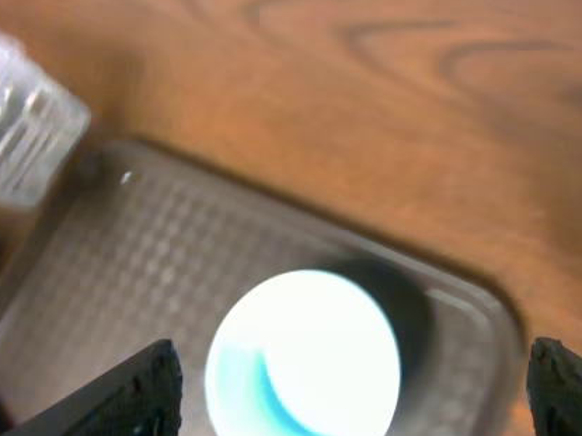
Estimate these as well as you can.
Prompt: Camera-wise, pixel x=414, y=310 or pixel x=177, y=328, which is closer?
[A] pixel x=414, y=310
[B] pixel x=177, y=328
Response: A

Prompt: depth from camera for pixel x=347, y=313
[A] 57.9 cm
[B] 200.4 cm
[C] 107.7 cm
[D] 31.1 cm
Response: D

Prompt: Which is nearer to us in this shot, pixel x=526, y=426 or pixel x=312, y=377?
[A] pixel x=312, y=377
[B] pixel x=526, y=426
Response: B

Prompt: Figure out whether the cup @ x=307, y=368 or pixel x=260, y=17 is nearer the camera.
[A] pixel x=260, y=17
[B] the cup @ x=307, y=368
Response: B

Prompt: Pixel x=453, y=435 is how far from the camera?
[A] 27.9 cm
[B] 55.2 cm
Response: A

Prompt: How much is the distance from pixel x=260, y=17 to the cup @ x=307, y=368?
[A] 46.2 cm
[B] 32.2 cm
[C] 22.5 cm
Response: B

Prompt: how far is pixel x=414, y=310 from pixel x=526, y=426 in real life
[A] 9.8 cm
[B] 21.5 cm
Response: A

